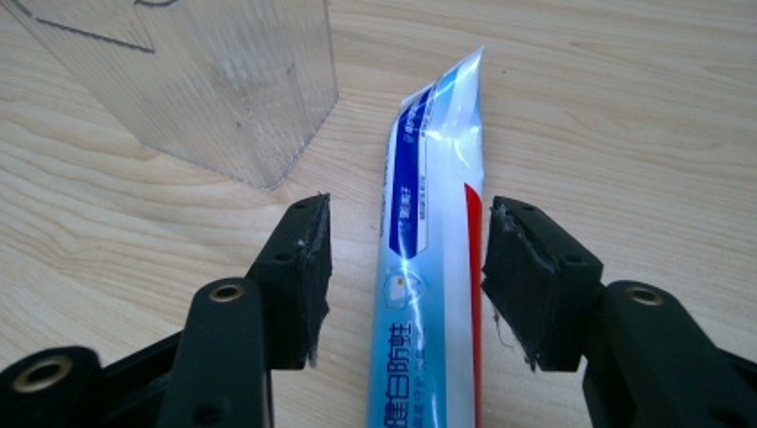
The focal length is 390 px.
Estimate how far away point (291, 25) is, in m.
0.16
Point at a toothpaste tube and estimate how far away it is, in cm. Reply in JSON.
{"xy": [424, 393], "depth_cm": 11.8}
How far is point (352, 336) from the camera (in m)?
0.16
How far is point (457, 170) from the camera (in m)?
0.17
